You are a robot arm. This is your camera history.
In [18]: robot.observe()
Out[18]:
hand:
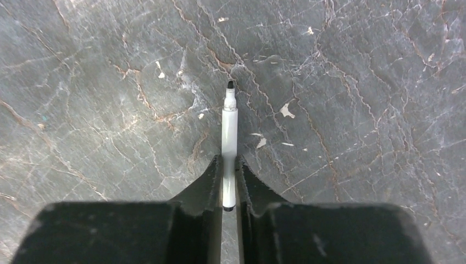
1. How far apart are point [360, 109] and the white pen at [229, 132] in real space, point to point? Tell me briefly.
The 3D distance between point [360, 109] and the white pen at [229, 132] comes to 8.5 cm.
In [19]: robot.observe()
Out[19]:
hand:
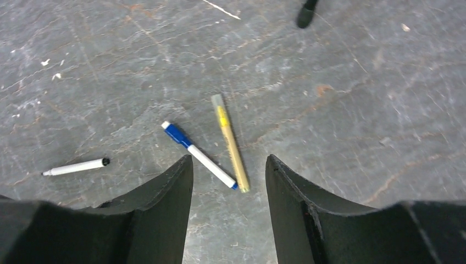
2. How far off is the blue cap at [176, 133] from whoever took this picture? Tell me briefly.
Looking through the camera, the blue cap at [176, 133] is about 27.7 cm away.
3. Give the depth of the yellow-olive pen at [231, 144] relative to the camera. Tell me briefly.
The camera is separated from the yellow-olive pen at [231, 144] by 27.6 cm.
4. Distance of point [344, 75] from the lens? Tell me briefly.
Seen from the camera, point [344, 75] lies at a depth of 28.3 cm.
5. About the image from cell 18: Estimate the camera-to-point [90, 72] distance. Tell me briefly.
The range from the camera to point [90, 72] is 12.5 cm.
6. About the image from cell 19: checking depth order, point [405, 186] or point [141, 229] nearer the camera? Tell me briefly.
Of point [141, 229] and point [405, 186], the one nearer the lens is point [141, 229].
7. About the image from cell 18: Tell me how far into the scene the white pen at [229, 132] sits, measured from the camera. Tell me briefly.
The camera sees the white pen at [229, 132] at a depth of 14.3 cm.
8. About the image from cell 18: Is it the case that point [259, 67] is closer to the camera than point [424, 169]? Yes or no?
Yes.
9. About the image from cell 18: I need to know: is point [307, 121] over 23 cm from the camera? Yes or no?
No.
